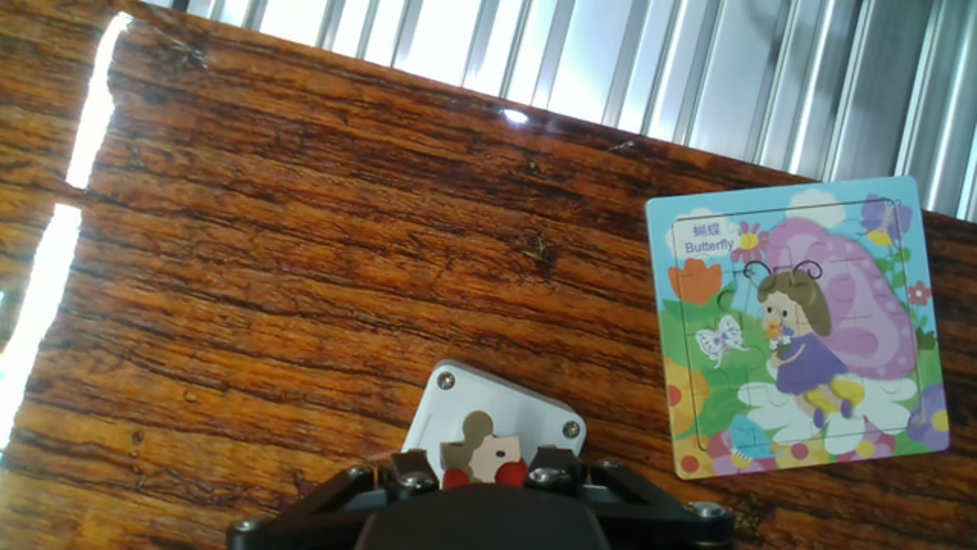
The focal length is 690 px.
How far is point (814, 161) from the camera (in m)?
0.38
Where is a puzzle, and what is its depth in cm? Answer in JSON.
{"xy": [799, 321], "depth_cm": 36.7}
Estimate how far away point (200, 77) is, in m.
0.36
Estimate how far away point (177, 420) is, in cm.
35.4
